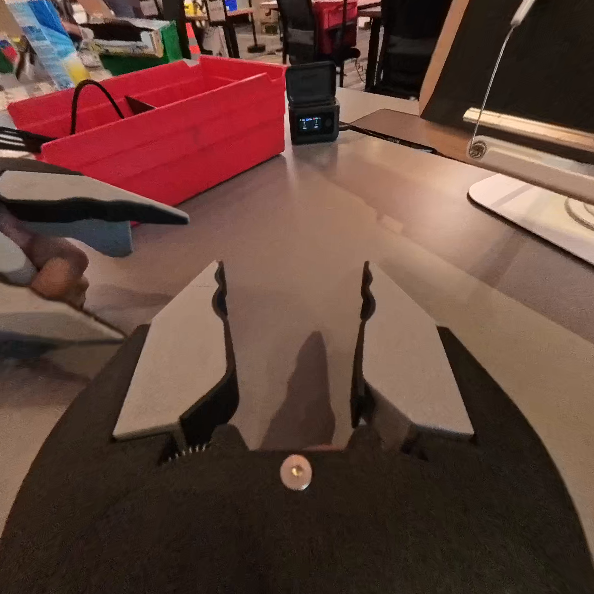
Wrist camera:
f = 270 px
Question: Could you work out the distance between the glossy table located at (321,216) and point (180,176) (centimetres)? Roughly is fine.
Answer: Estimated: 18 centimetres.

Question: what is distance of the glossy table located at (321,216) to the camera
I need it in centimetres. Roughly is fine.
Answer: The depth is 30 centimetres.

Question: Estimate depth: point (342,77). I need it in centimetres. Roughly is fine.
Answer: Close to 198 centimetres.

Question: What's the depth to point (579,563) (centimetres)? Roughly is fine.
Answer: Looks like 4 centimetres.

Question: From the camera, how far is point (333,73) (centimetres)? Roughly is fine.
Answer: That's 39 centimetres.

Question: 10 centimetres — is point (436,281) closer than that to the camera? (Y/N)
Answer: N

